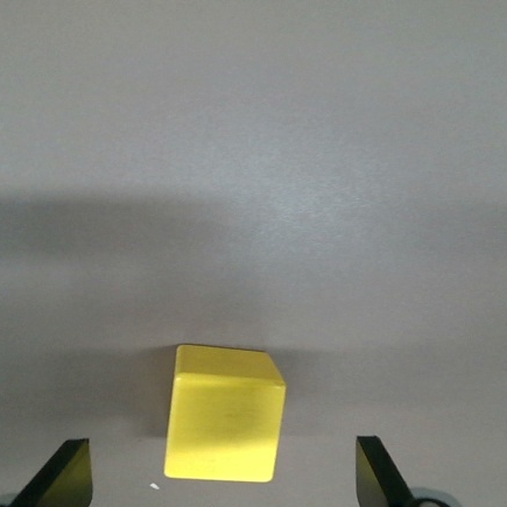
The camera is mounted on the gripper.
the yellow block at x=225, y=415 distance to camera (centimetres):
20.0
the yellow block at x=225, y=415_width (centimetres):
5.0
